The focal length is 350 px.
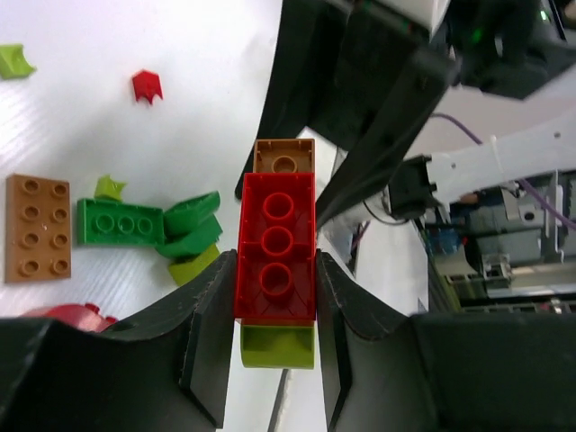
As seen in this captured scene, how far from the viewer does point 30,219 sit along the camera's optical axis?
0.205m

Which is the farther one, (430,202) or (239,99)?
(430,202)

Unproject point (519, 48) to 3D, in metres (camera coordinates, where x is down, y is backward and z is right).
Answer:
(-0.112, -0.233, 0.152)

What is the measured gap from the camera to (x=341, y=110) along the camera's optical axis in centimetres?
22.0

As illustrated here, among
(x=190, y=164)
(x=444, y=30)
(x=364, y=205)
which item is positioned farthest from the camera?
(x=364, y=205)

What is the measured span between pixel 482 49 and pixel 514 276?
5.076 metres

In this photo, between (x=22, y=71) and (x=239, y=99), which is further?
(x=239, y=99)

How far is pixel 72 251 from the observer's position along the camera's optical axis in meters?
0.232

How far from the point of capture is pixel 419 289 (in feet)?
3.213

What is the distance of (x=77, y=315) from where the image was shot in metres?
0.198

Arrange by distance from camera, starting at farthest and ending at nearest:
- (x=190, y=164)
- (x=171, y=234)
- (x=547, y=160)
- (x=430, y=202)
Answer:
(x=430, y=202)
(x=547, y=160)
(x=190, y=164)
(x=171, y=234)

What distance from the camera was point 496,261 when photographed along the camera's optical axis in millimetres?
4452

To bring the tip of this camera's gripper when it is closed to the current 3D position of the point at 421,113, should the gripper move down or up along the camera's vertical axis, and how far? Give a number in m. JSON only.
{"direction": "up", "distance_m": 0.069}

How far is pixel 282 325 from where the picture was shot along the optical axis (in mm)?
138

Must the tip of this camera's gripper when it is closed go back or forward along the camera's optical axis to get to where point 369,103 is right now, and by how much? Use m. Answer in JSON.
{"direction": "forward", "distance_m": 0.054}

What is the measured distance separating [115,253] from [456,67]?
0.246m

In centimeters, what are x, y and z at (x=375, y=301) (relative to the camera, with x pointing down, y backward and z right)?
(2.2, -9.0, 2.1)

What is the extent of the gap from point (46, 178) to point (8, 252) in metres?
0.049

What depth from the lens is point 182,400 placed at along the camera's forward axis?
0.072 meters

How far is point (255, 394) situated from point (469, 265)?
4.837 meters

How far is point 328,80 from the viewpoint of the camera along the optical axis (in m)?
0.214

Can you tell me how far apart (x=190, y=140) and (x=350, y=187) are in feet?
0.659

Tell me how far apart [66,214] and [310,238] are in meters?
0.169

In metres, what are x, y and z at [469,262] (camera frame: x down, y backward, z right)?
(0.600, -4.588, 2.327)

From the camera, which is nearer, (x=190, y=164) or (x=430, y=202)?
(x=190, y=164)

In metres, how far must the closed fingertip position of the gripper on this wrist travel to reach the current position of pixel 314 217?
0.025

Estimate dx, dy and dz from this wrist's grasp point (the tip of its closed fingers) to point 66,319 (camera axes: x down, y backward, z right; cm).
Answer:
(3.8, -4.3, -11.7)
